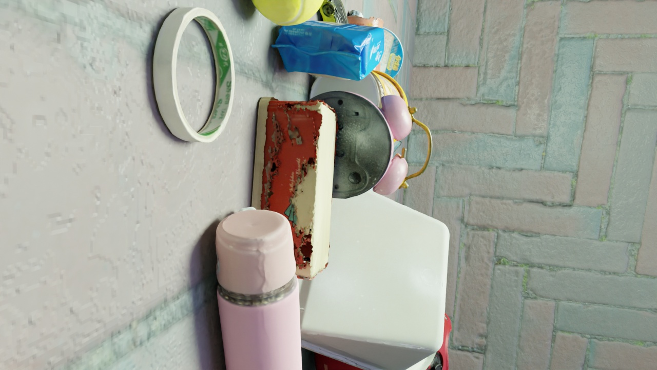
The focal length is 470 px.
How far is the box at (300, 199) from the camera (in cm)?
46.3
